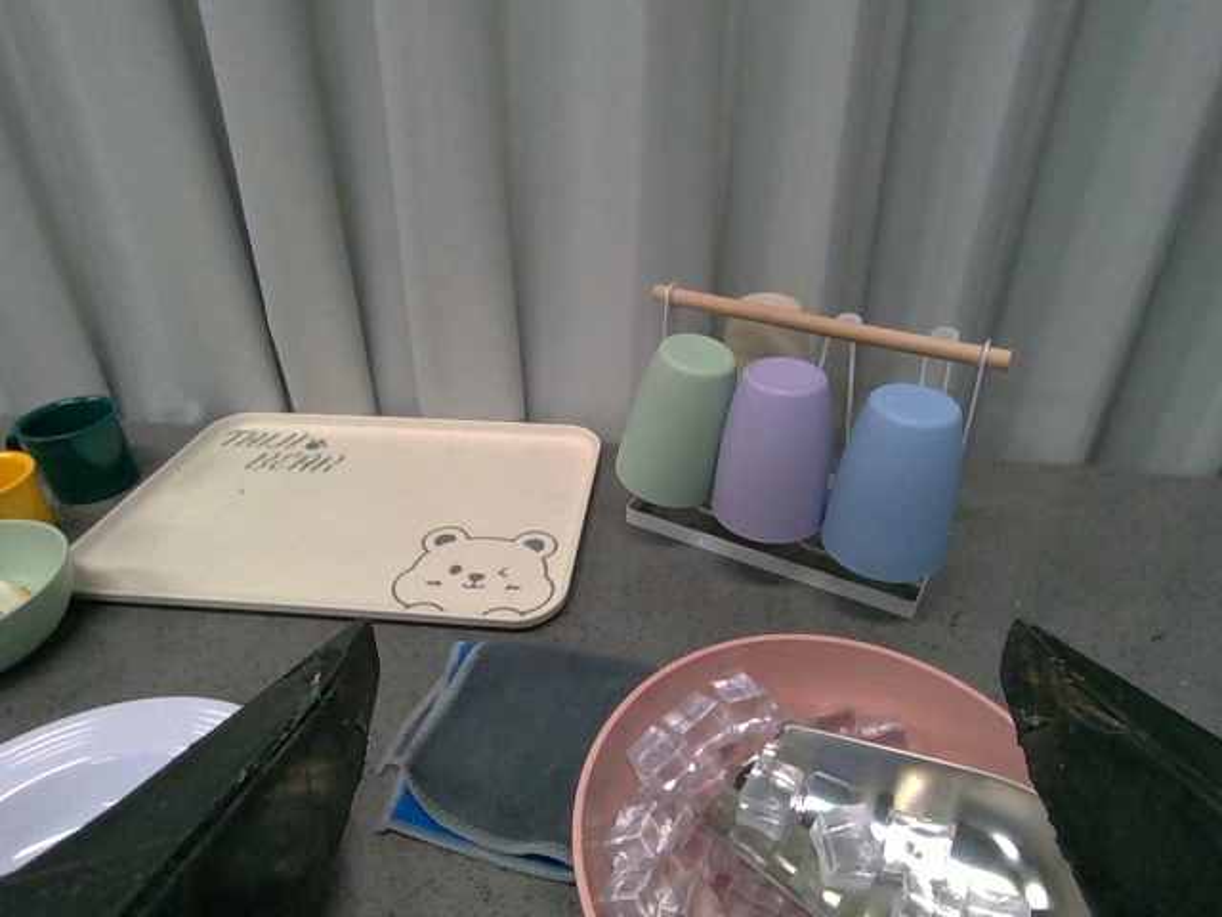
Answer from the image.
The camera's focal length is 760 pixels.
the purple cup near [774, 463] end-to-end length:
12.1 cm
the purple cup near [774, 463]/the dark green cup near [73, 438] farther from lens:
the dark green cup
the purple cup near [774, 463] width:
6.9 cm
3D dist the dark green cup near [73, 438] to the pale green bowl near [35, 562]:
14.2 cm
the pale green bowl near [35, 562] distance from lens:
52.2 cm
